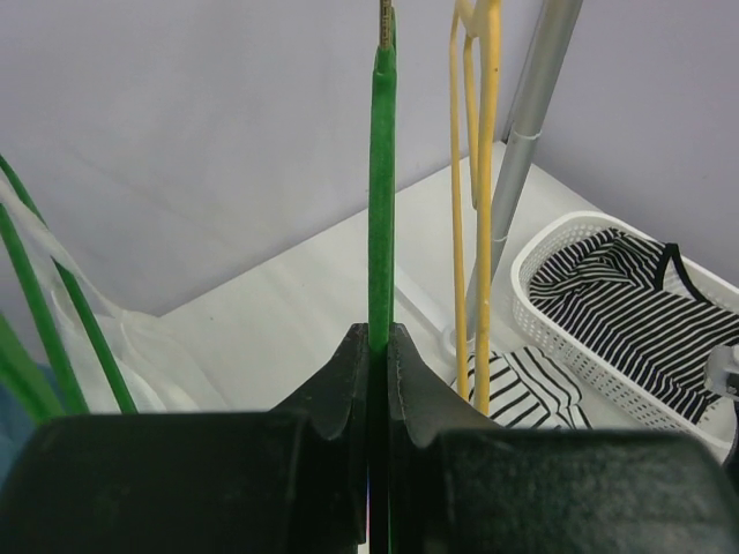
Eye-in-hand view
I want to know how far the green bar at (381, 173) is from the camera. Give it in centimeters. 11.7 centimeters.
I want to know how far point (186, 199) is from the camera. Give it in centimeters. 56.2 centimeters.
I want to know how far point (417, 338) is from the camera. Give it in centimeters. 64.4 centimeters.
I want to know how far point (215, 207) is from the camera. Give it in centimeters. 59.7 centimeters.
